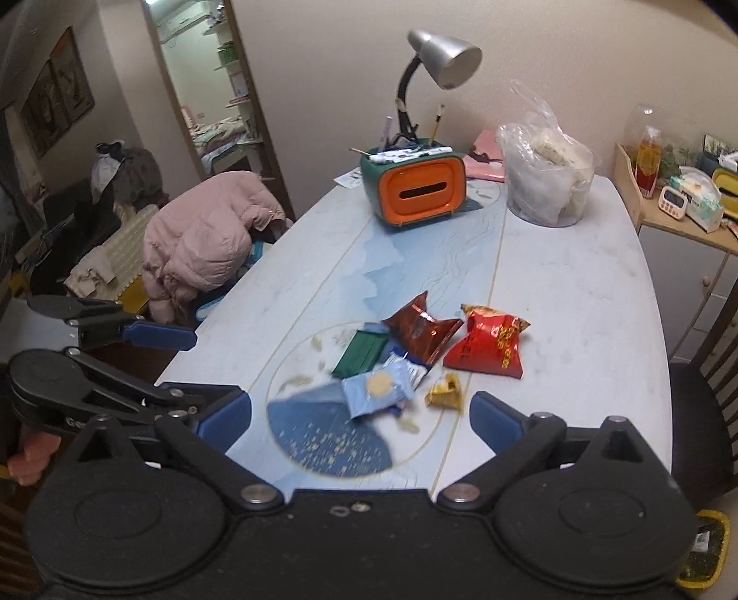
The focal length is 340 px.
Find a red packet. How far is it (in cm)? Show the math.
Position in the image: (488, 349)
Edge pixels: (482, 372), (492, 308)
Size in pixels = sqrt((492 - 482)^2 + (372 - 308)^2) = 65 px
True size ≈ 8.4 cm
Depth = focal length * true size / size in pixels = 340 * 8.4 / 65 = 43.9 cm
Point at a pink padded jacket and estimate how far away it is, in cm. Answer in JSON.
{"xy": [196, 240], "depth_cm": 103.7}
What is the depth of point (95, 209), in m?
1.61
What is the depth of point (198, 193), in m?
1.08
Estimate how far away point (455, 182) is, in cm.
64.5
